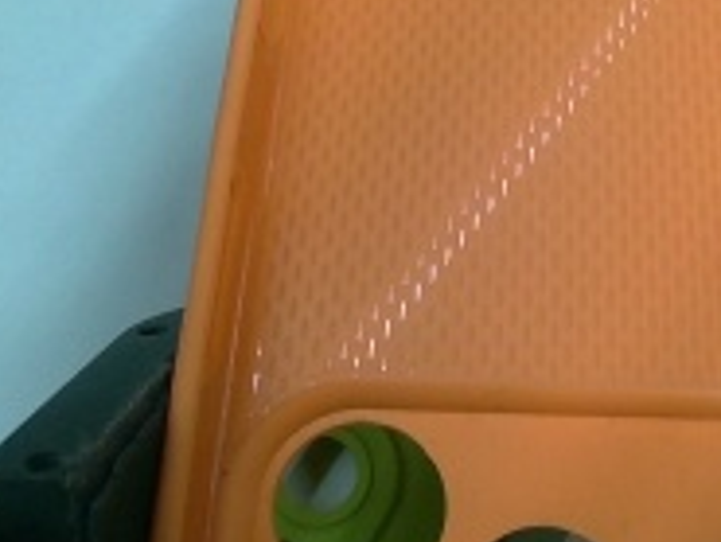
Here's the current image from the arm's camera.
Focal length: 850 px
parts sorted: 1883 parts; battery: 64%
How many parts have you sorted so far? 1883 parts
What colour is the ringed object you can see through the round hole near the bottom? Green
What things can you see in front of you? An orange textured panel with round holes, a green ringed object, a dark part with small holes, and a pale blue surface
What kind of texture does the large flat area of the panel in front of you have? It is covered in rows of small, short dash-like marks.
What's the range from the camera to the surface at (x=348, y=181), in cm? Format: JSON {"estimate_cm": 9.0}
